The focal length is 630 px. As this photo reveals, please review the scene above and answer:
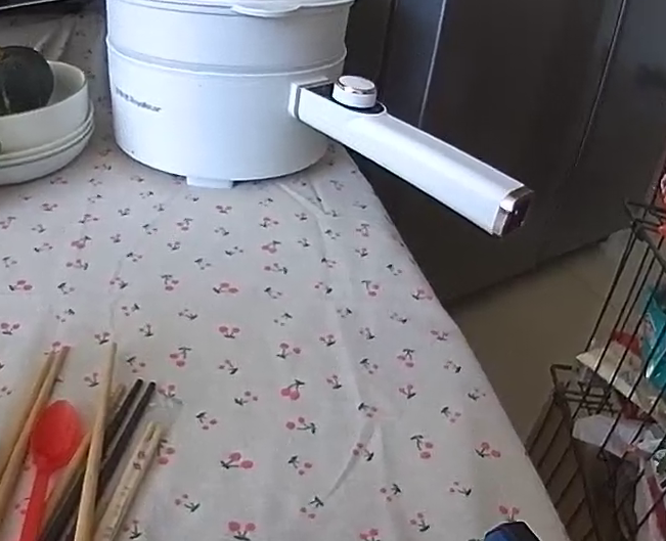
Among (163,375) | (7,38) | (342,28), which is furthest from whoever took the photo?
(7,38)

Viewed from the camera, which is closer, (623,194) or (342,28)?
(342,28)

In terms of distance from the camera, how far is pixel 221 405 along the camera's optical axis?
35.9 cm

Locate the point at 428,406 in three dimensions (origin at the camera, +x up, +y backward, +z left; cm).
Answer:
(-8.3, -38.4, -6.1)

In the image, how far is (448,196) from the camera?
0.44 m

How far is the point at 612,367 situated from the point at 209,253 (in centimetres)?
35.2

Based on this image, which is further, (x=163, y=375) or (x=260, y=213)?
(x=260, y=213)

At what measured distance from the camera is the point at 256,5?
0.44 m

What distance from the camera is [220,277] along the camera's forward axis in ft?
1.50

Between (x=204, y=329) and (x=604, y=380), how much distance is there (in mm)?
343

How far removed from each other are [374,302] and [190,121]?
0.21m

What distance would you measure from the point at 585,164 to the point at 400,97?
46.3cm

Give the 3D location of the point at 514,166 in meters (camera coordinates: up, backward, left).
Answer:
(0.145, -0.832, -0.249)

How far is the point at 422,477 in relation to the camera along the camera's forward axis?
0.34 meters

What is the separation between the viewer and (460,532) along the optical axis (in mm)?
308

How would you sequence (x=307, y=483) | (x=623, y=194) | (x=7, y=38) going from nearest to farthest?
(x=307, y=483) < (x=7, y=38) < (x=623, y=194)

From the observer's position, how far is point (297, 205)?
555 mm

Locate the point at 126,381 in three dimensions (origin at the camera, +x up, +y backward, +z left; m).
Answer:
(-0.066, -0.360, 0.124)

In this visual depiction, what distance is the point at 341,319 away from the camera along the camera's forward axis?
17.35 inches

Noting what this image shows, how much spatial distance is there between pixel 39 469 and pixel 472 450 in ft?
0.81

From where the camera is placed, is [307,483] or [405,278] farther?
[405,278]

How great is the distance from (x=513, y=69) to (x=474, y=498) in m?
0.55

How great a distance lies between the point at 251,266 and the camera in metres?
0.47
